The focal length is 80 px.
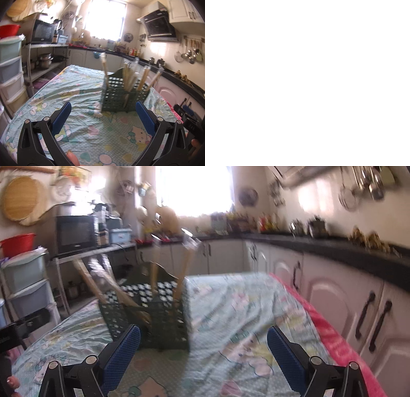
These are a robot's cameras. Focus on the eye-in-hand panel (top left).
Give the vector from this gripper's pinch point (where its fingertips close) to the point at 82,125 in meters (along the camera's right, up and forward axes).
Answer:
(-0.060, -0.098, 0.074)

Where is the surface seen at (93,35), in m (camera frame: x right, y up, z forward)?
(-0.245, 1.331, 2.017)

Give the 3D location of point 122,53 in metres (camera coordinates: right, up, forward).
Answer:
(0.519, 0.720, 1.894)

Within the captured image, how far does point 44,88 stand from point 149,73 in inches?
38.21

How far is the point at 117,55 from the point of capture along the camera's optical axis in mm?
1706

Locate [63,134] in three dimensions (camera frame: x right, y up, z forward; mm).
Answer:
(-106, -145, 158)

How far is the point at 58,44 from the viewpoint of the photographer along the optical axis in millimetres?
1057

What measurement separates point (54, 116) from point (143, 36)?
238.8cm

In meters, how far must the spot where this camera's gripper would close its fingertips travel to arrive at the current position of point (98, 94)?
0.252

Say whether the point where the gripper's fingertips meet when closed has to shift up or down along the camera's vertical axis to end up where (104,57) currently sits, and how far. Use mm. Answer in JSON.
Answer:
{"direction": "up", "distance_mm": 96}

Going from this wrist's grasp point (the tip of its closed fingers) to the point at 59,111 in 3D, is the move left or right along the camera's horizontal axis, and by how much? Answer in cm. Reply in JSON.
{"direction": "left", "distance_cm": 4.9}

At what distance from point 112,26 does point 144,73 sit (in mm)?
2303

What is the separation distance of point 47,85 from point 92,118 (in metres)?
0.300

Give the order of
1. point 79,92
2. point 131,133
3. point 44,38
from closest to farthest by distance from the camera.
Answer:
point 131,133, point 79,92, point 44,38

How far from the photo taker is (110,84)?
1.027 feet

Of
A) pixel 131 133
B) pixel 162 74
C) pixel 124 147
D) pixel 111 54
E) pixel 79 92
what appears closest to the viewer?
pixel 124 147

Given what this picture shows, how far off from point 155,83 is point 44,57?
1382 mm

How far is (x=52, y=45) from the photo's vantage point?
86.5cm

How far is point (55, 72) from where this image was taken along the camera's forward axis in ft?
4.048

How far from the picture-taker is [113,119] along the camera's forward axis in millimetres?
253

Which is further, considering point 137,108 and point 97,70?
point 97,70

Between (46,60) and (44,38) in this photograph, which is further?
(46,60)

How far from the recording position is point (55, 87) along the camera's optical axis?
352 millimetres

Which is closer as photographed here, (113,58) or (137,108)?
(137,108)

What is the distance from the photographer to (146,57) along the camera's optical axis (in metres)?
1.630

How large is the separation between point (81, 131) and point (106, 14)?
274.4 cm

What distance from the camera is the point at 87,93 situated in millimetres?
373
